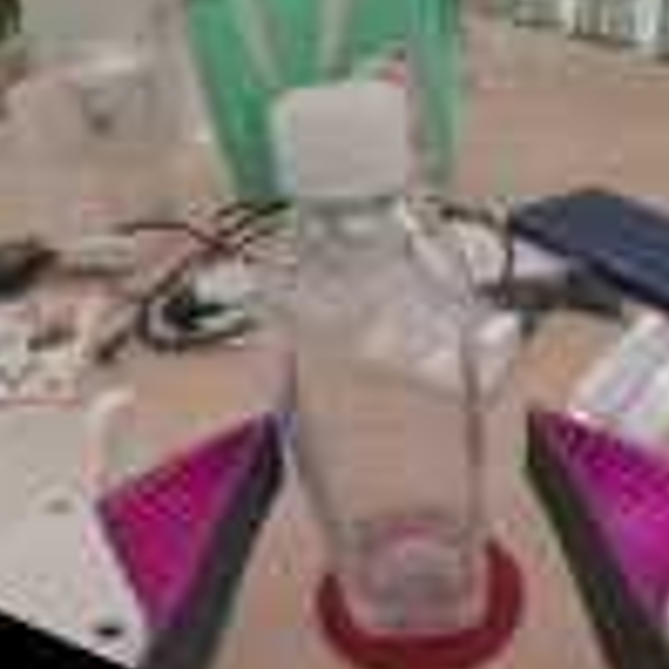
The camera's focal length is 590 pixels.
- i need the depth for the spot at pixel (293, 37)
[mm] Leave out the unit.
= 517
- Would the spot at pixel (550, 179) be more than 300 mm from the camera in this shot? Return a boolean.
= True
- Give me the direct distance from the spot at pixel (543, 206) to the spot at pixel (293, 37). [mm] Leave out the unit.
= 291
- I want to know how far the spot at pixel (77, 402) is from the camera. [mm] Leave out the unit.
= 392
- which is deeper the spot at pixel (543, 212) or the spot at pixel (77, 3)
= spot at pixel (77, 3)
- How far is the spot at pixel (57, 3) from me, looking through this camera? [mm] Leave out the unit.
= 2378
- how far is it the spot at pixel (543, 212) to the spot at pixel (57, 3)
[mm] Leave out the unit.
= 2878
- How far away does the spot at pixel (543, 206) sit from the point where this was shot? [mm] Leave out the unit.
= 512
